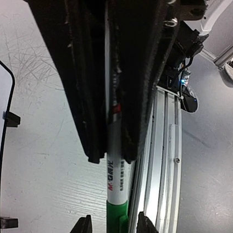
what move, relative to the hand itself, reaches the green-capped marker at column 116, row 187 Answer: left: 0.000 meters, up: 0.029 meters, back: 0.001 meters
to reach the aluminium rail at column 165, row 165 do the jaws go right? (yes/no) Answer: yes
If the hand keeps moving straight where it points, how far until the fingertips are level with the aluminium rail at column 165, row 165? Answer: approximately 0.228 meters
